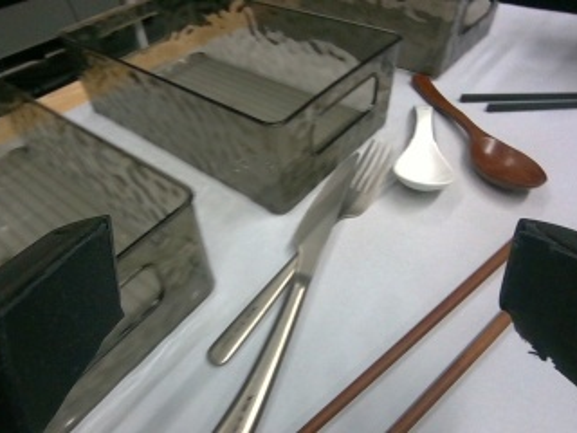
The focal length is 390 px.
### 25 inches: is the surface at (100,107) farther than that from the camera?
No.

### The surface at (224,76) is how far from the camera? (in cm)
About 42.2 centimeters.

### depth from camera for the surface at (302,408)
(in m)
About 0.190 meters.

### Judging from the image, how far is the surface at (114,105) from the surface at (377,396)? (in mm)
About 319 millimeters.

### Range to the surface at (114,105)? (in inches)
About 13.8 inches.

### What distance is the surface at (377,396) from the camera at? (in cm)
About 19.3 centimeters.

